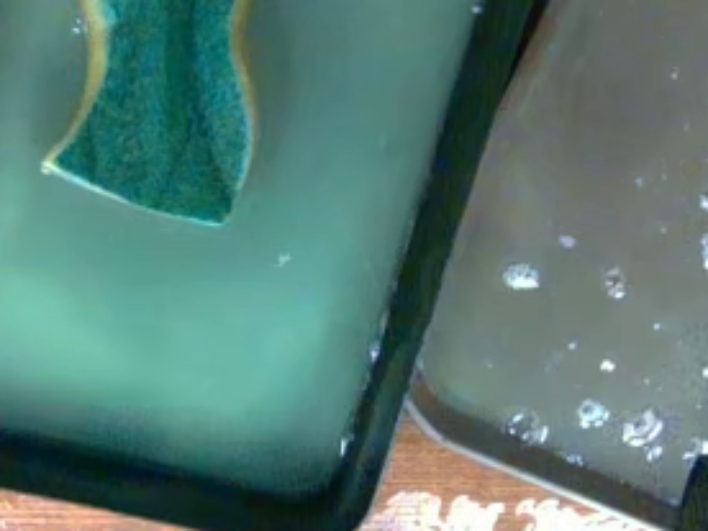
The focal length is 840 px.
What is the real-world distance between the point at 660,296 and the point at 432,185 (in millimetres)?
112

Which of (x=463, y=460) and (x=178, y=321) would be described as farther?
(x=463, y=460)

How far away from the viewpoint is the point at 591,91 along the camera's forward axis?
337 mm

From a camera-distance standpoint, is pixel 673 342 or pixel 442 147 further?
pixel 673 342

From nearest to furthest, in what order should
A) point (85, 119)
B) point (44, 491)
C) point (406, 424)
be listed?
point (85, 119) → point (44, 491) → point (406, 424)

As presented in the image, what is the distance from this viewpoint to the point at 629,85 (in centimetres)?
34.0

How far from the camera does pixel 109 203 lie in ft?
0.99

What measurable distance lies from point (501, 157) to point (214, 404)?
0.15 m

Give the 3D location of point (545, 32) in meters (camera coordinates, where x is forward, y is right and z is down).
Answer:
(0.329, 0.074, -0.092)

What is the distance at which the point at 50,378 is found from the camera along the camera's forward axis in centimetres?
30.9

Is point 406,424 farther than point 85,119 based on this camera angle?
Yes

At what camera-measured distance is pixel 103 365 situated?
313 mm

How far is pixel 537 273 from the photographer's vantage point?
0.35 m

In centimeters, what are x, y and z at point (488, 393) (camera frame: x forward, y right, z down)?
(35.3, 5.4, 5.2)

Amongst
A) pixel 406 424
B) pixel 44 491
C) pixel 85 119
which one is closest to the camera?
pixel 85 119

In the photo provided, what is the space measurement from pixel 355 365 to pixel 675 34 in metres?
0.18

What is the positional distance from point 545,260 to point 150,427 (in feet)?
0.56

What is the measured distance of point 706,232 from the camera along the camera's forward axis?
360 mm

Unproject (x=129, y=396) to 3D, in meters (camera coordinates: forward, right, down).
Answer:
(0.317, -0.087, 0.050)

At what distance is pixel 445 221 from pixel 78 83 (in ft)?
0.48

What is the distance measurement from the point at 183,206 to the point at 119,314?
0.183 ft

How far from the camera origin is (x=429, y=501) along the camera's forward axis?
0.36 metres

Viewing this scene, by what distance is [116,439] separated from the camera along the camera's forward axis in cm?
32.0
